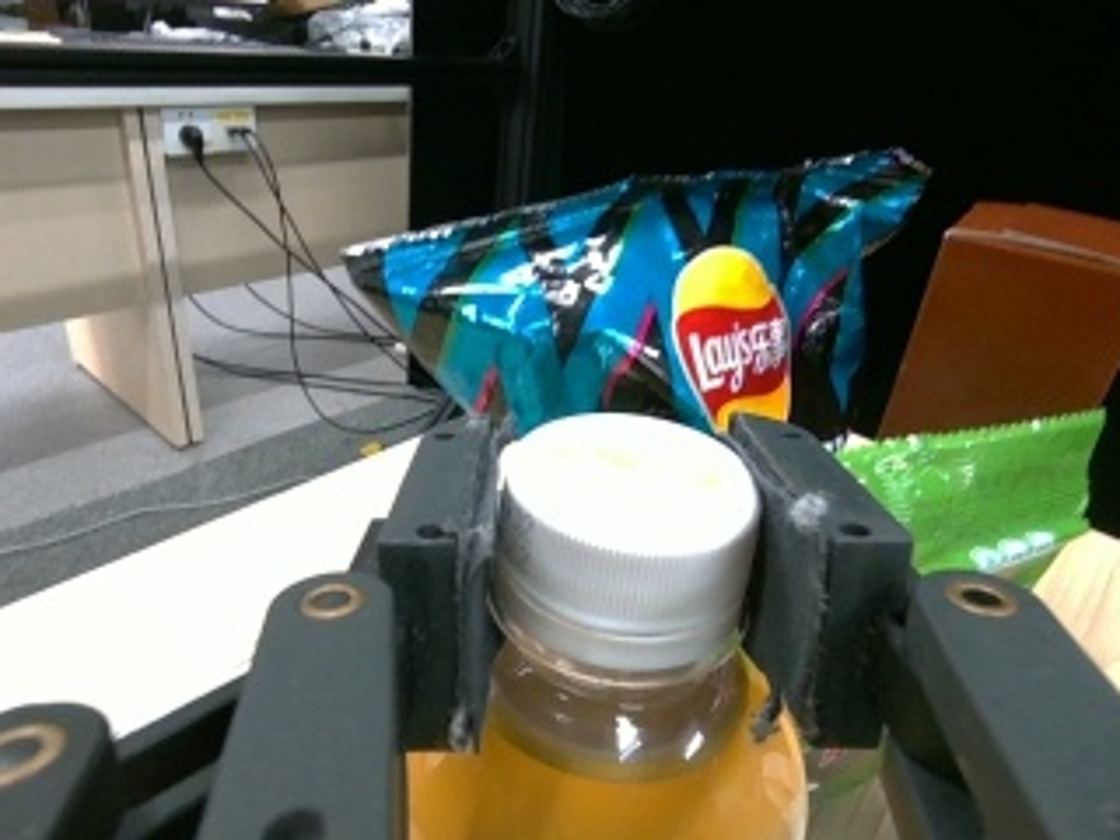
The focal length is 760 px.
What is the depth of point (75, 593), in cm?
32.0
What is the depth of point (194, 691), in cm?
28.3
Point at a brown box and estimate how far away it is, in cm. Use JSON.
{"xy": [1044, 278], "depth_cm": 19.2}
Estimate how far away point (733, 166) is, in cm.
116.1
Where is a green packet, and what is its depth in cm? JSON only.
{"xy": [981, 488], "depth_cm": 17.6}
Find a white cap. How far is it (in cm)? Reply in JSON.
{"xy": [628, 526], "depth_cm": 7.8}
